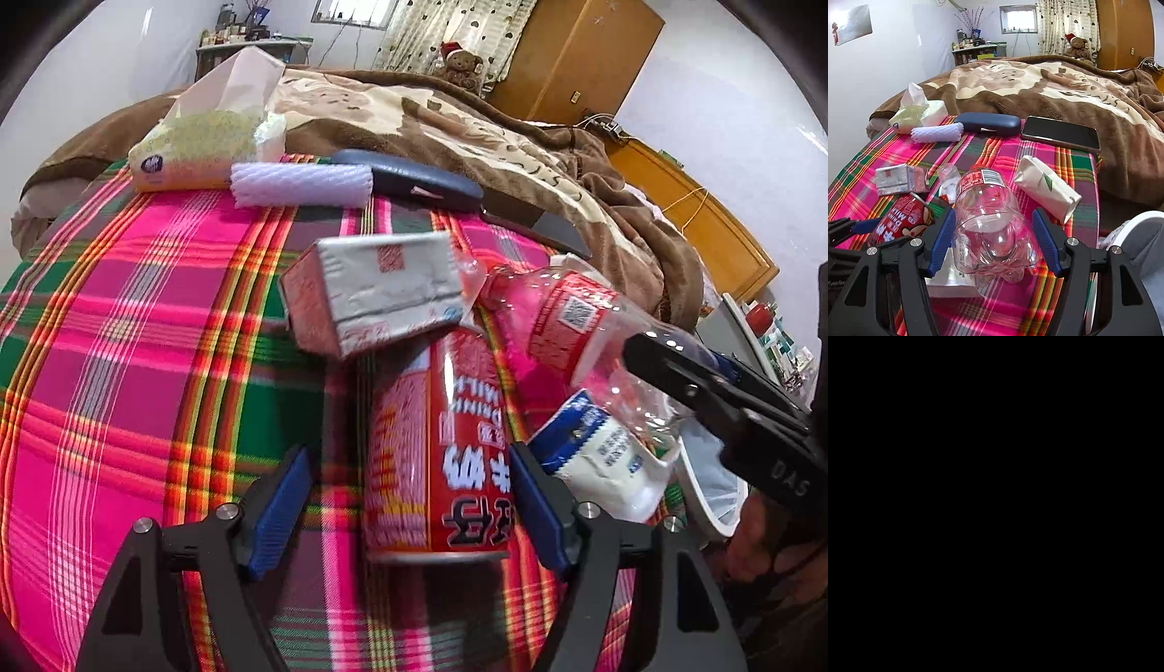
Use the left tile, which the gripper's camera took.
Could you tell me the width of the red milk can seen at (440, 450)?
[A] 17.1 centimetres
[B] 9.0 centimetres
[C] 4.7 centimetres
[C] 4.7 centimetres

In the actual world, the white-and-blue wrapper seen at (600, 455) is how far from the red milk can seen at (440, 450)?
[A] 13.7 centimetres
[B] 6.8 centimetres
[B] 6.8 centimetres

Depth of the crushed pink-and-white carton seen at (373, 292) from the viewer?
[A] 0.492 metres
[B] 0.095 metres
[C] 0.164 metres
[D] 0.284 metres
[B] 0.095 metres

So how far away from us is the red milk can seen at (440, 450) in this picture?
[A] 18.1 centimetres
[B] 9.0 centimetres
[B] 9.0 centimetres

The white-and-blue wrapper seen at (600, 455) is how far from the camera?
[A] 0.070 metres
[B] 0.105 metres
[B] 0.105 metres

